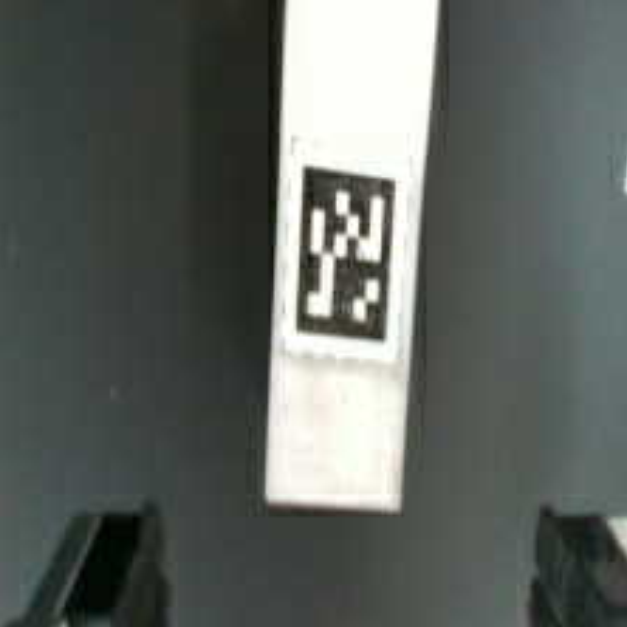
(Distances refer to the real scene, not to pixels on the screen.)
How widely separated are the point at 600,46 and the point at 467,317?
5.6 centimetres

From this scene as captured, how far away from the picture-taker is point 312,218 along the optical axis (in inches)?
3.75

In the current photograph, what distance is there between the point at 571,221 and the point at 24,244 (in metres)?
0.153

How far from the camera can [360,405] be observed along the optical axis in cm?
10.0

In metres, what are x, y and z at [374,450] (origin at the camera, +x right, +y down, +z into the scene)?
(0.014, 0.018, 0.101)

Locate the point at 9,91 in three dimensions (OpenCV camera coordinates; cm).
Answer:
(-7.8, -3.2, 11.6)

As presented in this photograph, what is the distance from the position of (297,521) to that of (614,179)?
108 mm

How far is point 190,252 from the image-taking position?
0.124 meters

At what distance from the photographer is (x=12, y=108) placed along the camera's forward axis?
0.116m

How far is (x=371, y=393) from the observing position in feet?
0.328

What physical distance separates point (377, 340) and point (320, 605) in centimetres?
6.3

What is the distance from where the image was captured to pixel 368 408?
0.100 m

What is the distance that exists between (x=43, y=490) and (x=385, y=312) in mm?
101

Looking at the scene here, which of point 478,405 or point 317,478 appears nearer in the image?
point 317,478

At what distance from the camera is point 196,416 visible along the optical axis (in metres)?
0.129

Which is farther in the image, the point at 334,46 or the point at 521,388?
the point at 521,388

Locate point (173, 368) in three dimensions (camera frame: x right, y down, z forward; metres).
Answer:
(-0.040, 0.009, 0.127)

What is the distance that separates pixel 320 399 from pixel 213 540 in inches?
2.11

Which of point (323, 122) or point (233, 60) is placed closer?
point (323, 122)

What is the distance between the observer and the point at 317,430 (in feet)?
0.328

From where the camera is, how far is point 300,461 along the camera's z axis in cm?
10.1
